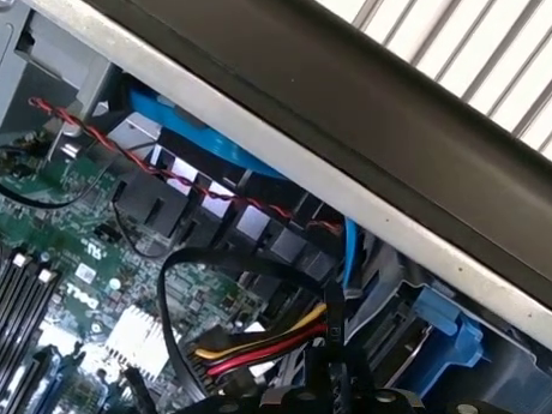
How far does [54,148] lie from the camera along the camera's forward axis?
0.170 meters

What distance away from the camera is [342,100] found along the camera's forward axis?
0.142m

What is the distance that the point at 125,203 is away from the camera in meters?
0.244

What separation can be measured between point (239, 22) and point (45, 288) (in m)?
0.280

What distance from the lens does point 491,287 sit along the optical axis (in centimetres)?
14.7

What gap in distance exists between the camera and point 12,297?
354 millimetres

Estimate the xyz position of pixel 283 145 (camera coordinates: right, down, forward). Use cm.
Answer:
(0.3, -1.9, 14.8)

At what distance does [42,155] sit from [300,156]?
0.803ft

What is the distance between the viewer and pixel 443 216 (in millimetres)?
144

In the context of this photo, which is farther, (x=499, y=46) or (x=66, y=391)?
(x=66, y=391)

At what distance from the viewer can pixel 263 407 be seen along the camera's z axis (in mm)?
98

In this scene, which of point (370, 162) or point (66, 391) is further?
point (66, 391)

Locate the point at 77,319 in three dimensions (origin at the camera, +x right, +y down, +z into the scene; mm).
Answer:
(-147, 84, 352)

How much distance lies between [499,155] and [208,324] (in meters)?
0.249

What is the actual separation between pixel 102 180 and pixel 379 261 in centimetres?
20.2

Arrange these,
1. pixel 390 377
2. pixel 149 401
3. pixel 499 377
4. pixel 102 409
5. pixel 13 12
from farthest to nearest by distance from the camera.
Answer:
pixel 102 409 > pixel 149 401 > pixel 13 12 > pixel 499 377 > pixel 390 377

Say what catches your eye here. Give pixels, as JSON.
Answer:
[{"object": "thin blue cable", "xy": [349, 257]}]

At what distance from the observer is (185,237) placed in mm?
243
